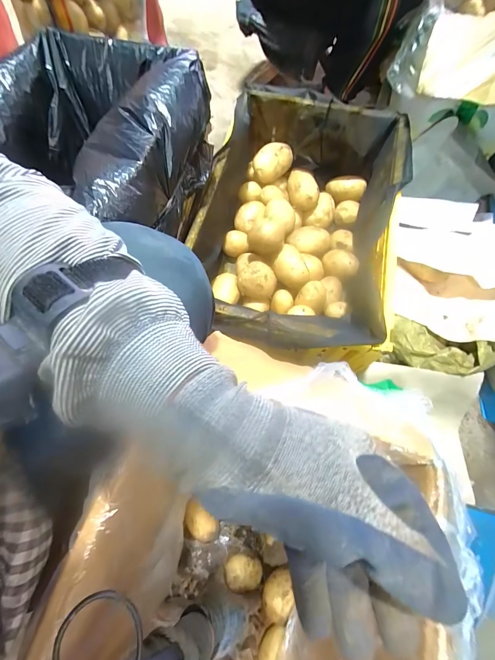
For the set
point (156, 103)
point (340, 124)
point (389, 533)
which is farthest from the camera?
point (340, 124)

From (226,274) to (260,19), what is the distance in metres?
0.757

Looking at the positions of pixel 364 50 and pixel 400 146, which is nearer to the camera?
pixel 400 146

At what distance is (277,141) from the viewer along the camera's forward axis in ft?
2.571

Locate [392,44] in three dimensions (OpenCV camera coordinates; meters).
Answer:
(0.336, -0.662, 0.671)

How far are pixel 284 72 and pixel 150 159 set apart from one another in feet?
2.617

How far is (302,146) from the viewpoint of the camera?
780 millimetres

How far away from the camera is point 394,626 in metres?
0.141

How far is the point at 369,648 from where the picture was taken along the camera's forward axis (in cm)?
13.9

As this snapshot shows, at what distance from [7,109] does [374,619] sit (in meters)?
0.805

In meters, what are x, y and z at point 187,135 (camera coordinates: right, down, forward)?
(-0.096, -0.309, 0.460)

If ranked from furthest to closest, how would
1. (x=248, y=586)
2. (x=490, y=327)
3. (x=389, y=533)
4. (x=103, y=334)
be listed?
(x=490, y=327) → (x=248, y=586) → (x=103, y=334) → (x=389, y=533)

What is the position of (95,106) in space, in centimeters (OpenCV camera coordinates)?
(-30.8, -45.4, 58.7)

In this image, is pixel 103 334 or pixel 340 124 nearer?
pixel 103 334

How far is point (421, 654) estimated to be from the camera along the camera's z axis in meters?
0.245

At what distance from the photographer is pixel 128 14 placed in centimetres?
67.9

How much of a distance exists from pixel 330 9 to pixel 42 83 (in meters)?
0.698

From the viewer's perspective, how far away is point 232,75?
1105mm

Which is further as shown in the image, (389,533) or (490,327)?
(490,327)

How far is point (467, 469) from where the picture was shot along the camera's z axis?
0.627 metres

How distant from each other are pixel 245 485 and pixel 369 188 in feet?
2.708

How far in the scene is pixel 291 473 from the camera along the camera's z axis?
112 millimetres

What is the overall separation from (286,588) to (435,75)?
103.6 centimetres
